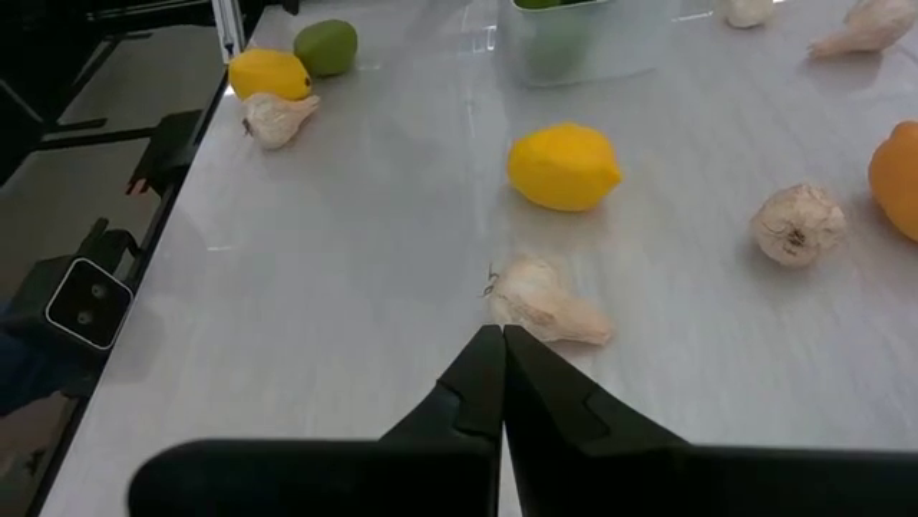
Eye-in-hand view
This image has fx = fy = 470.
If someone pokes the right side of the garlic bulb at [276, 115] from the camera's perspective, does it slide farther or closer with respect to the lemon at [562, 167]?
farther
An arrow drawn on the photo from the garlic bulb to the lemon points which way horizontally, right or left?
right
